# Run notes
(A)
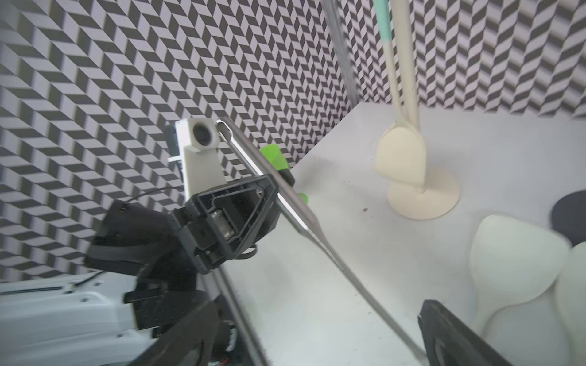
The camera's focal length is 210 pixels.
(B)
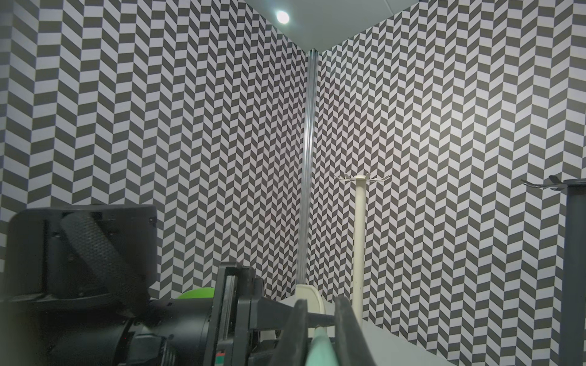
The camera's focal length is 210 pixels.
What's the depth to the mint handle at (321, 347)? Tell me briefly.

Around 7.0 cm.

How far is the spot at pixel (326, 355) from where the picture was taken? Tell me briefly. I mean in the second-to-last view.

Approximately 31.8 cm.

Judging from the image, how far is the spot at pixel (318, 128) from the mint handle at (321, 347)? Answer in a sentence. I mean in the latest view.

They're about 77.8 cm apart.

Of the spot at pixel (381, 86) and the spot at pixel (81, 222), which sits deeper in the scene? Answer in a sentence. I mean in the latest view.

The spot at pixel (381, 86) is the farther one.

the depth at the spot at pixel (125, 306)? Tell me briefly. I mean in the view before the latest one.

26.7 cm, roughly.

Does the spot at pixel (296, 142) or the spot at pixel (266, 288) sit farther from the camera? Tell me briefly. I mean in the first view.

The spot at pixel (296, 142).

